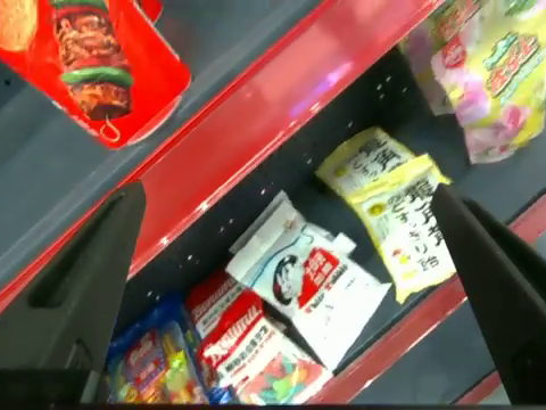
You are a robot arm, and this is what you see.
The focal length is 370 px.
Is the spot at pixel column 538, row 338 less than 0.05m from the camera? (yes/no)
no

So is the spot at pixel column 429, row 133 further from the camera than 0.8m, would you say? (yes/no)
no

Do you think the spot at pixel column 224, row 155 or the spot at pixel column 425, row 234 is closer to the camera?
spot at pixel column 224, row 155

From the camera's point of view, which is nearer: the spot at pixel column 17, row 197 or the spot at pixel column 405, row 152?
spot at pixel column 17, row 197

Please report the distance between the lens and the spot at pixel column 460, row 78. I need it in metres.
0.454

If you stretched a string from the spot at pixel column 460, row 78 straight to the spot at pixel column 425, row 234, how long would it be (metres)?
0.198

